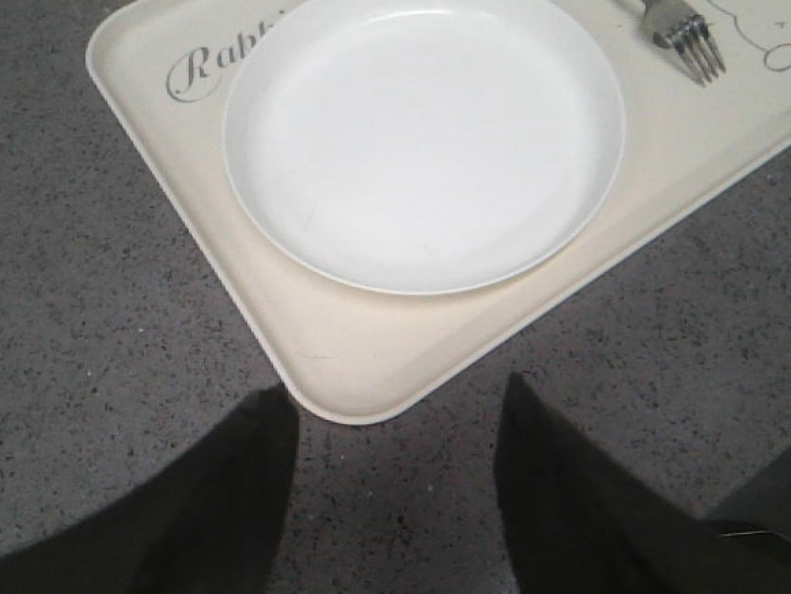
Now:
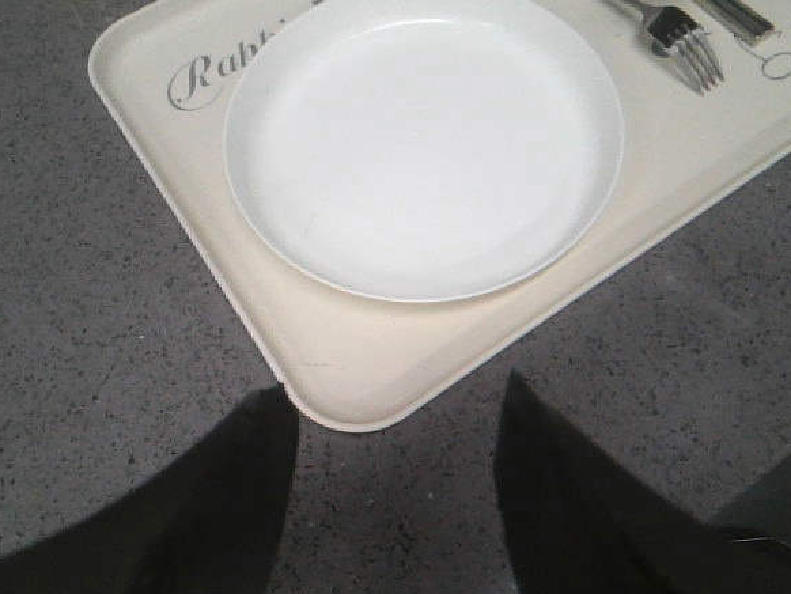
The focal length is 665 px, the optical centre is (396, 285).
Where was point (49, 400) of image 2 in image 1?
[48, 392]
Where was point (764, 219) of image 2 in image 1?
[765, 211]
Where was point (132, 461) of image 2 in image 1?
[131, 453]
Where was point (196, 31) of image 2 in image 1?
[194, 22]
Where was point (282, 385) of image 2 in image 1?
[281, 382]
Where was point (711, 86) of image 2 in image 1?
[713, 77]
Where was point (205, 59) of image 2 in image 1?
[204, 50]
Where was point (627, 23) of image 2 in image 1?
[628, 14]
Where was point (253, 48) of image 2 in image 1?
[252, 39]
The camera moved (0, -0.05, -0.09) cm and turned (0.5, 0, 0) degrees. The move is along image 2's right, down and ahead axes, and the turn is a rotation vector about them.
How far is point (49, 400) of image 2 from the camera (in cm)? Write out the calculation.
In image 1: (48, 392)
Lens distortion: small
Without the rotation = (48, 392) rotated by (-0.5, 0, 0) degrees = (47, 398)
Shift in x = 47 - 49 = -2 px, too small to triangulate
Estimated depth ≈ 28.5 cm
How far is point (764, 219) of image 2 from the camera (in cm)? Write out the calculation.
In image 1: (765, 211)
Lens distortion: small
Without the rotation = (765, 211) rotated by (-0.5, 0, 0) degrees = (765, 217)
Shift in y = 217 - 219 = -2 px, too small to triangulate
Estimated depth ≈ 30.0 cm
